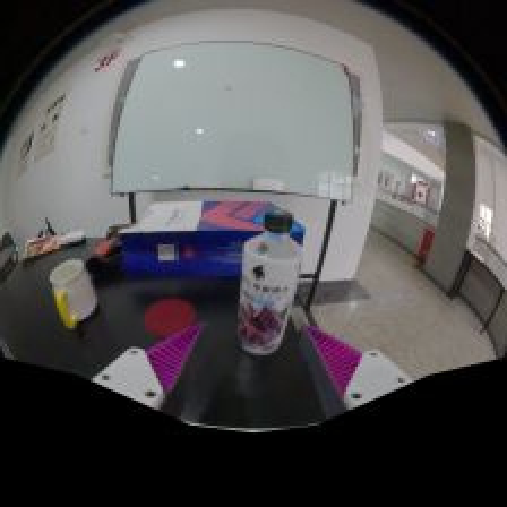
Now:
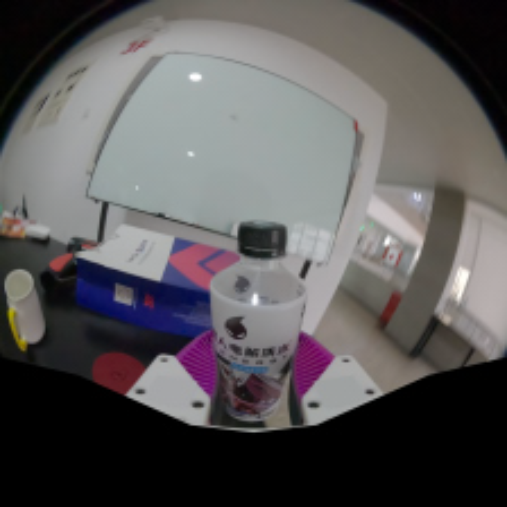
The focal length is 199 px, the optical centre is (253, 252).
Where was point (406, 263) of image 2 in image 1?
[435, 200]
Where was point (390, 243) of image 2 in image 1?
[416, 181]
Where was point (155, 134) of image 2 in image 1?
[160, 122]
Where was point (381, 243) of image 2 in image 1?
[408, 181]
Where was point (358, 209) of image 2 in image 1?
[373, 147]
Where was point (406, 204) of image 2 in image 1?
[423, 140]
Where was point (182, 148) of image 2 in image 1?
[189, 128]
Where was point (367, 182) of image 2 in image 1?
[375, 121]
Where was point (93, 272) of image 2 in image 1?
[137, 241]
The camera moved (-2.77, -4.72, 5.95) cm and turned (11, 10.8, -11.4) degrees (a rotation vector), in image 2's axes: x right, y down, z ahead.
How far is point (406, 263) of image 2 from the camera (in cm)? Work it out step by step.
Match in image 1: (435, 200)
Lens distortion: too large to triangulate
Estimated depth ≈ 317.0 cm
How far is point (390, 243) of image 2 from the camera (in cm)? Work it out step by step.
Match in image 1: (416, 181)
Lens distortion: too large to triangulate
Estimated depth ≈ 358.5 cm
